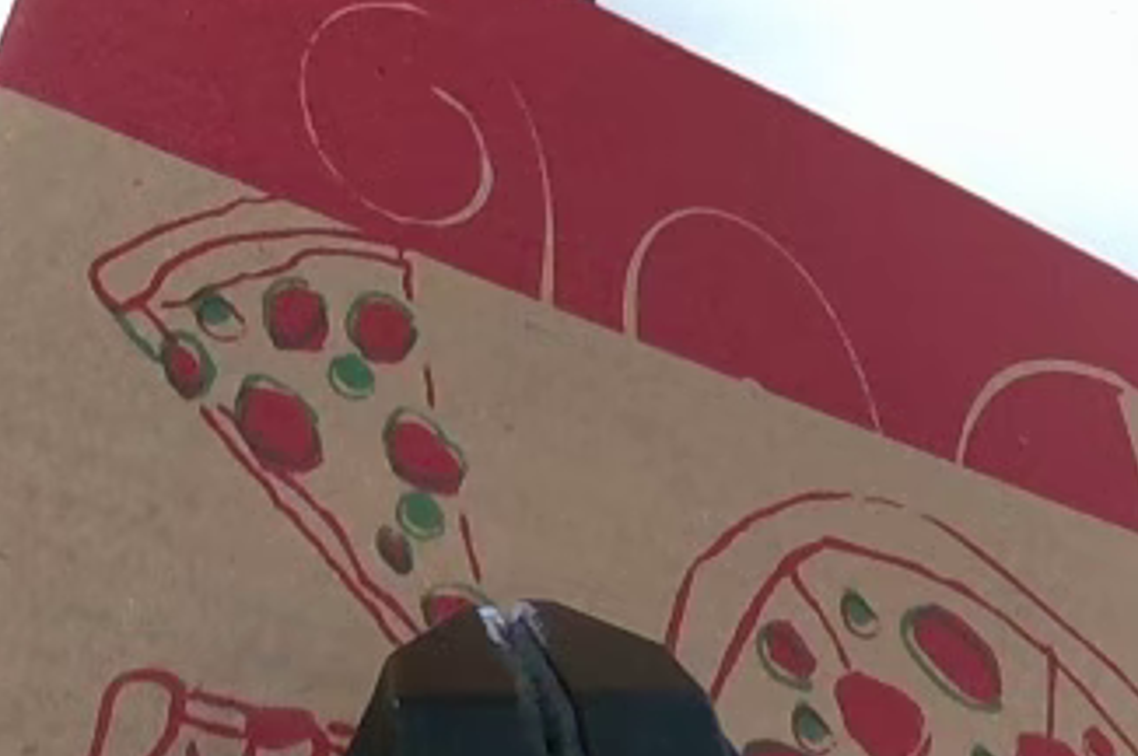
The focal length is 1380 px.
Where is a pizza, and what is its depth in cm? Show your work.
Position in the image: (274, 320)
Edges: (196, 215), (472, 532)
Size in the image = sqrt((472 - 196)^2 + (532 - 215)^2) = 420 px
Real size: about 3.6 cm
Distance from the camera = focal length * real size / size in the image = 1380 * 3.6 / 420 = 11.8 cm
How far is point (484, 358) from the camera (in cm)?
12.5
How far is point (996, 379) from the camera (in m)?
0.158
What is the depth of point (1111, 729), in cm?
13.6
